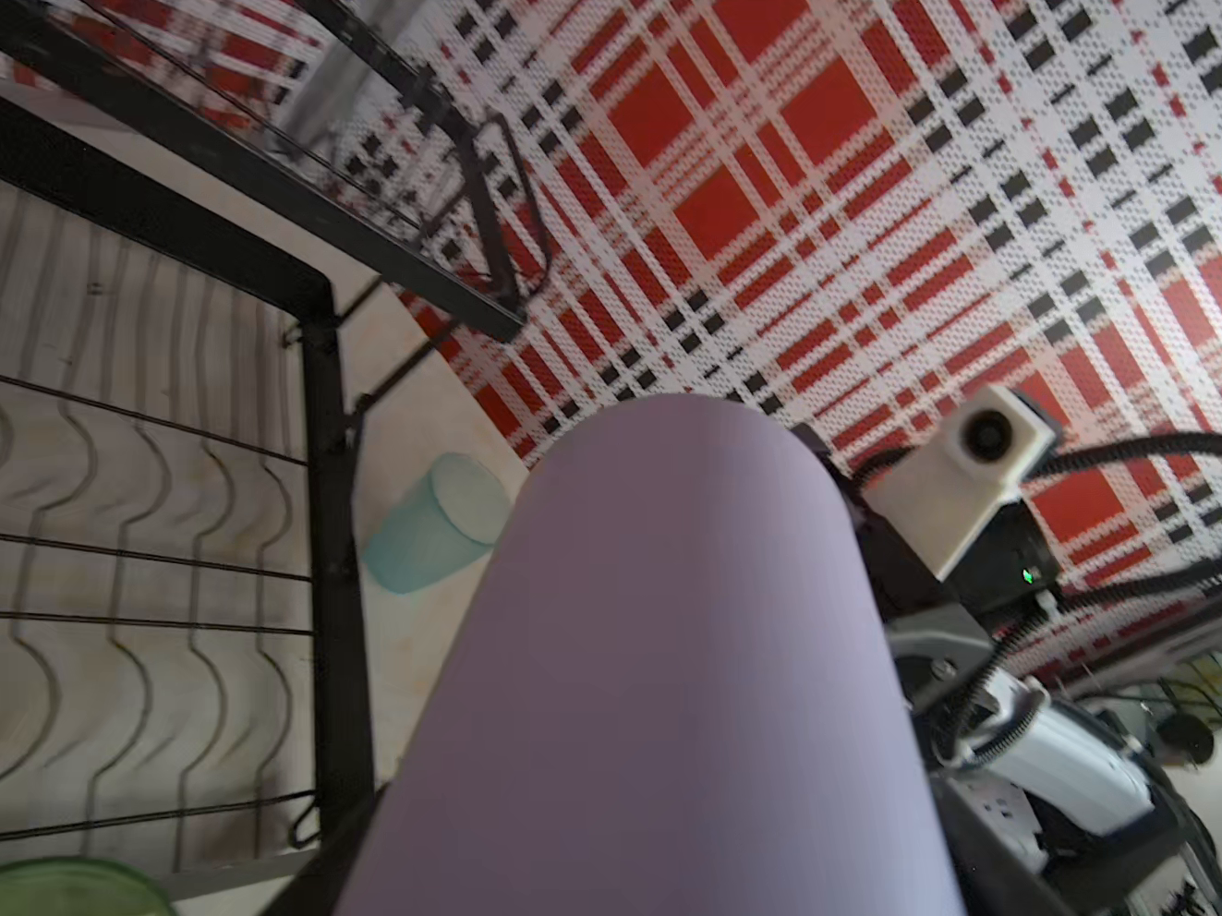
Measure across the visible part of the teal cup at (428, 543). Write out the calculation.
True size ≈ 11.7 cm
Edges: (387, 590), (491, 474)
Apparent size = √((491 − 387)² + (590 − 474)²) = 156 px
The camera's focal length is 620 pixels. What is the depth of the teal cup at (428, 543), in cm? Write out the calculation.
Depth = focal length × true size / apparent size = 620 × 11.7 / 156 = 46.5 cm
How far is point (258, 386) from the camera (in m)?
0.482
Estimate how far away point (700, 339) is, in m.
0.716
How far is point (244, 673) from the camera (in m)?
0.365
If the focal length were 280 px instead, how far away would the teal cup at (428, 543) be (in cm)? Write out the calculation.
Depth = focal length × true size / apparent size = 280 × 11.7 / 156 = 21.0 cm
